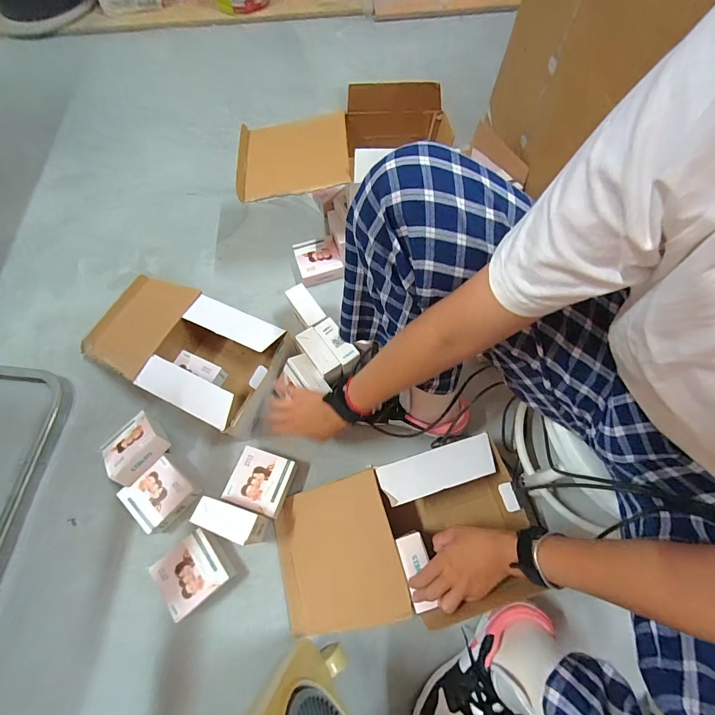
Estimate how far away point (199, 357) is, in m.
0.627
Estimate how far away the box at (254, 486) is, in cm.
61.5
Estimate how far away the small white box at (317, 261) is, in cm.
80.2
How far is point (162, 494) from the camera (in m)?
0.594
